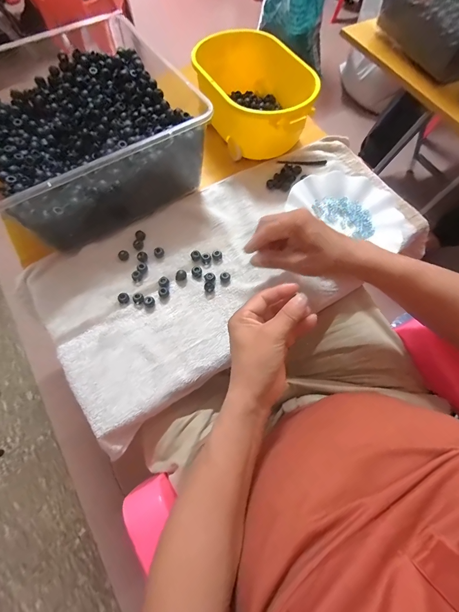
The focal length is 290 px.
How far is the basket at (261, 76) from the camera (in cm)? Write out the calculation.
Endpoints: (255, 29), (255, 160)
True size: about 23.7 cm
Apparent size = 160 - 29 = 131 px
Depth = focal length * true size / apparent size = 290 * 23.7 / 131 = 52.5 cm
